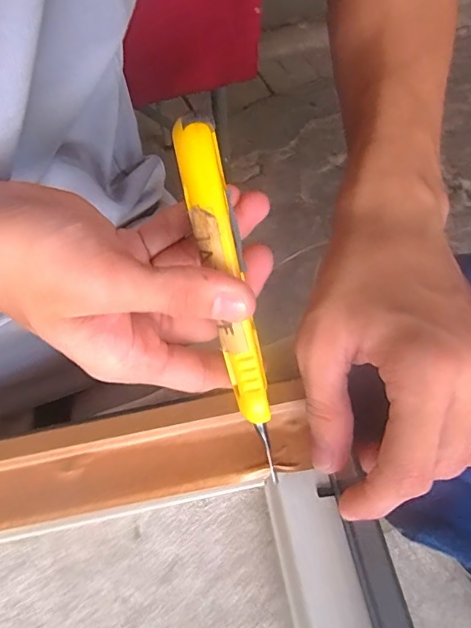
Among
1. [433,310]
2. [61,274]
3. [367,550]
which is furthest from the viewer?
[367,550]

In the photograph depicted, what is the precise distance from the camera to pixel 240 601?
0.217 metres

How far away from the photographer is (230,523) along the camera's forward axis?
9.11 inches

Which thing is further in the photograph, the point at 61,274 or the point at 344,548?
the point at 344,548

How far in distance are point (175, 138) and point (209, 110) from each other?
0.669 meters

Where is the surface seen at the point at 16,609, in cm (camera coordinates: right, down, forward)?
(-10.1, 13.6, 22.0)

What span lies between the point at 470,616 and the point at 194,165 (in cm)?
22.2

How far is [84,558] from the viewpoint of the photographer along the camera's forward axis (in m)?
0.227

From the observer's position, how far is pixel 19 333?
0.292 meters

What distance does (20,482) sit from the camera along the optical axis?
22.9 centimetres

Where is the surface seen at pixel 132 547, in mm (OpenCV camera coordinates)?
(-49, 111, 229)

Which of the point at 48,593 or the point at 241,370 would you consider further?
the point at 48,593

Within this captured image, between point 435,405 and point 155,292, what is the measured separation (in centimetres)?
10.4

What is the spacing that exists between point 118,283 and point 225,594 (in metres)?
0.155

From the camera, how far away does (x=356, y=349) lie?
19.3 cm

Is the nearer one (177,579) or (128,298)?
(128,298)

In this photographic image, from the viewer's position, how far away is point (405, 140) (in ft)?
0.707

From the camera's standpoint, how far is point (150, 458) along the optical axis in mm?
229

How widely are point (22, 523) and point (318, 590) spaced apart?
0.136m

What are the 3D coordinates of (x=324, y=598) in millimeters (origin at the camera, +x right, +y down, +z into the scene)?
(37, 118, 199)

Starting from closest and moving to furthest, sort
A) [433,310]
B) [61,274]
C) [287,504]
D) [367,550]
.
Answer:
[61,274]
[433,310]
[367,550]
[287,504]

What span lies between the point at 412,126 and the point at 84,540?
0.253 metres

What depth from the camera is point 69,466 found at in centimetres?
23.0
